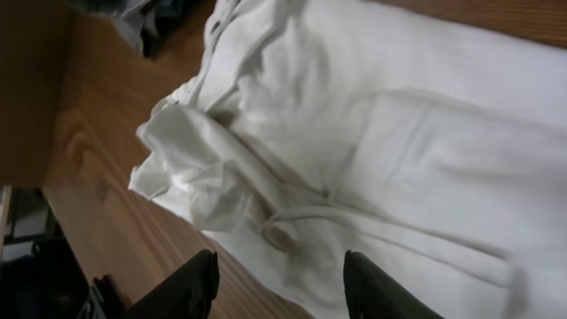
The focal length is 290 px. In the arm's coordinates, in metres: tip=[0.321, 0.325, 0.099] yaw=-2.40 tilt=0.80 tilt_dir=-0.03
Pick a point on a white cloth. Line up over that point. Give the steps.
White cloth: at (383, 153)
Going straight down, the gripper lands at: (383, 227)
Error right in the picture ≈ 0.001 m
Error up in the picture ≈ 0.047 m
Picture right, in the arm's axes = (cos(yaw), sin(yaw)) = (cos(-2.40), sin(-2.40)) = (-0.737, -0.675)
Picture up, in the arm's axes = (-sin(yaw), cos(yaw)) = (0.675, -0.737)
Move = error right * picture right + error up * picture up = 0.001 * (-0.737, -0.675) + 0.047 * (0.675, -0.737) = (0.031, -0.035) m
Goal = tip + move = (0.321, 0.325) + (0.031, -0.035) = (0.352, 0.290) m
Length of the move = sqrt(0.031^2 + (-0.035)^2) = 0.047 m
Lined up to begin with (within 0.02 m)? 0.047 >= 0.02, so no
